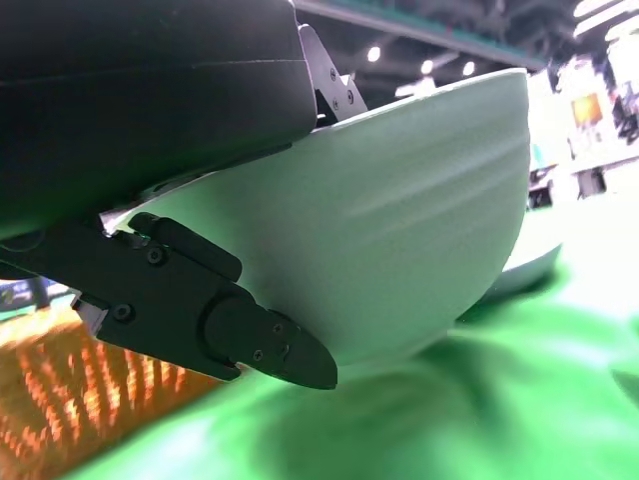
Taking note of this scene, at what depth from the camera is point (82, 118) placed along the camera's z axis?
2.57 inches

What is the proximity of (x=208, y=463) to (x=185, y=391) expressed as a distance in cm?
9.0

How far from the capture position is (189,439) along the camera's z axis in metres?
0.214

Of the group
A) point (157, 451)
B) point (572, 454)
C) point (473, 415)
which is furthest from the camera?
point (157, 451)

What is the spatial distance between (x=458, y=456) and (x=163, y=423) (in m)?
0.187

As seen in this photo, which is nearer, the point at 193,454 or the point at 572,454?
the point at 572,454

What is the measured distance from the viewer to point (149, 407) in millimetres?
253

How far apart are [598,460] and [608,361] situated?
0.193ft

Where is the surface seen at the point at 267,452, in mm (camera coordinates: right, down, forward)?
(-28, 98, 180)

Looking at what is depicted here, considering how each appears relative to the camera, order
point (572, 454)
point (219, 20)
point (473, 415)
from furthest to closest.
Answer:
point (473, 415) → point (572, 454) → point (219, 20)

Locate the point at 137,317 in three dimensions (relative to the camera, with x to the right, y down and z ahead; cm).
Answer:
(-4.6, 1.9, 9.5)

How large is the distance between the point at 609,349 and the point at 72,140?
21.3cm

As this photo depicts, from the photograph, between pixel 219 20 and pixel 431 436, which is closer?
pixel 219 20

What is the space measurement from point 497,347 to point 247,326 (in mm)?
153

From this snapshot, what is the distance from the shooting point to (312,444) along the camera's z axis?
177mm

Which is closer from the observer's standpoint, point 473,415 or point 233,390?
point 473,415

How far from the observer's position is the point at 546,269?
299 millimetres

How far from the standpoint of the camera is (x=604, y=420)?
5.37 inches

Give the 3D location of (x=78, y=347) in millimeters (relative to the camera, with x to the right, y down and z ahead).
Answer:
(-140, 60, 218)

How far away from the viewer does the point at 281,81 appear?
0.090 meters

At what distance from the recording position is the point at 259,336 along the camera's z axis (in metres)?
0.118

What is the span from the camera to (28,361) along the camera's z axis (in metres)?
0.204
